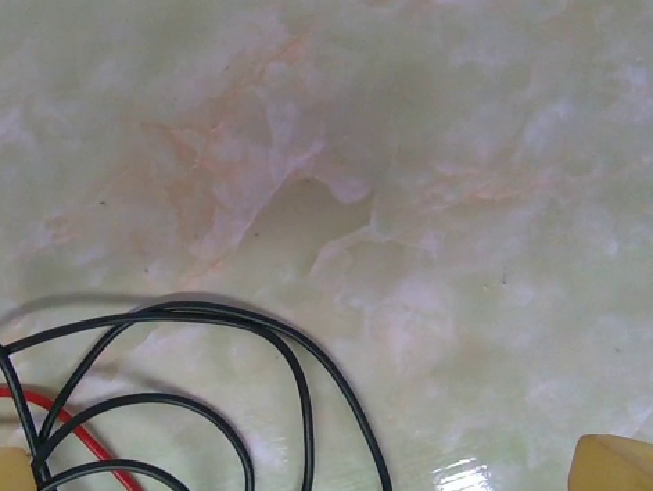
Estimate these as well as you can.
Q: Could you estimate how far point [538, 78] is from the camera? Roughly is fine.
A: About 19 cm.
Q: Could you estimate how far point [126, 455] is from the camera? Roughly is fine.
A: About 18 cm.
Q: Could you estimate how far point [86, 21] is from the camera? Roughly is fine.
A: About 18 cm.
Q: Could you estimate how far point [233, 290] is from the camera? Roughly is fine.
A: About 18 cm.
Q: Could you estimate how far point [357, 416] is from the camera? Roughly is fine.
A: About 18 cm.
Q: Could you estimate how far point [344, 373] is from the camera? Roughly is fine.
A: About 18 cm.
